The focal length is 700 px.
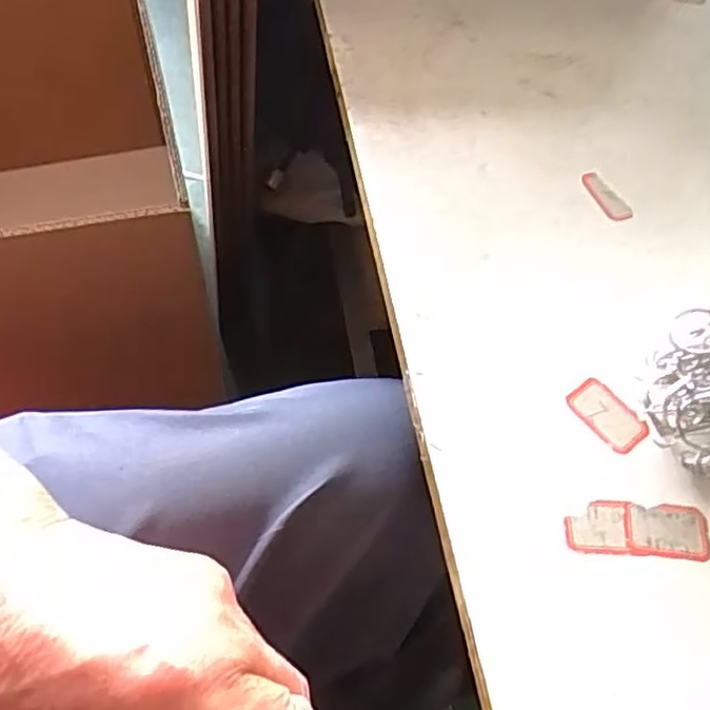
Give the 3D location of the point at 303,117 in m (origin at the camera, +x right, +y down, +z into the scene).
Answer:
(-0.065, -0.303, 0.889)

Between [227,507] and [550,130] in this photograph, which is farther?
[550,130]

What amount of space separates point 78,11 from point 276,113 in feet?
0.934

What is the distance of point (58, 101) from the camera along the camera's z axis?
1051 mm

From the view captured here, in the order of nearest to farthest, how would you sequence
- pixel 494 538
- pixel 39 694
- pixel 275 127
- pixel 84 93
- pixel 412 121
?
pixel 39 694
pixel 494 538
pixel 412 121
pixel 275 127
pixel 84 93

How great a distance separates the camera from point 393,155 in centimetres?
39.6

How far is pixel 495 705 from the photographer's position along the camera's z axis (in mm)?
266

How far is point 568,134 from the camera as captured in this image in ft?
1.334

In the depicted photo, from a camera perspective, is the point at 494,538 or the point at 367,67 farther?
the point at 367,67

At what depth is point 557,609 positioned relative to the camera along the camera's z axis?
0.922ft

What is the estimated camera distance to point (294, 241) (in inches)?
37.16

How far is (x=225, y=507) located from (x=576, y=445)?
16.2 cm

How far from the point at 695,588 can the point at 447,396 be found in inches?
5.06

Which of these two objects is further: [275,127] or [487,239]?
[275,127]

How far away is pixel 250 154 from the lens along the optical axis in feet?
3.029

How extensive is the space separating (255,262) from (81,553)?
0.745m

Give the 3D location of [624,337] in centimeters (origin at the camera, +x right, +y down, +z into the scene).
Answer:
(13.1, -0.8, 33.9)

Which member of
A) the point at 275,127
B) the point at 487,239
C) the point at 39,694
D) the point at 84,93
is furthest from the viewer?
the point at 84,93

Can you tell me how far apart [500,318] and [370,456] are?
0.309ft

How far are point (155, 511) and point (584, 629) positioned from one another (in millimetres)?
191

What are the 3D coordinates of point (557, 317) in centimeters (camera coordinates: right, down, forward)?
(10.1, -1.9, 34.8)

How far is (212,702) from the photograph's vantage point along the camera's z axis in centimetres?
20.5

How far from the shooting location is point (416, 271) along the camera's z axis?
356 mm
